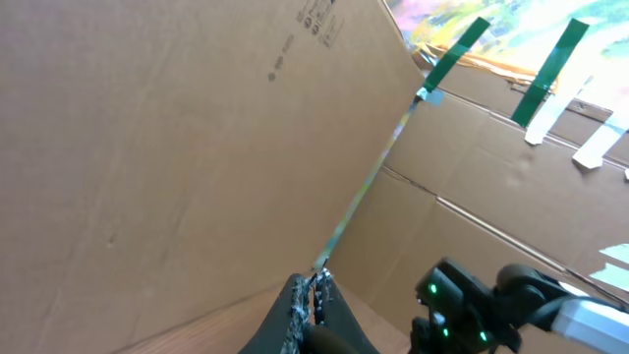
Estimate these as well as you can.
**Work out how far the spot at pixel 99,58 is from the camera's viewpoint. Reply in plain English.**
Depth: 0.306 m.

**Work out how far the spot at pixel 497,114 is from the camera's viewpoint. Reply in plain English.**
Depth: 0.952 m.

**Work out how far the spot at pixel 376,167 is from the camera's viewpoint. Reply in plain English.**
Depth: 1.100 m.

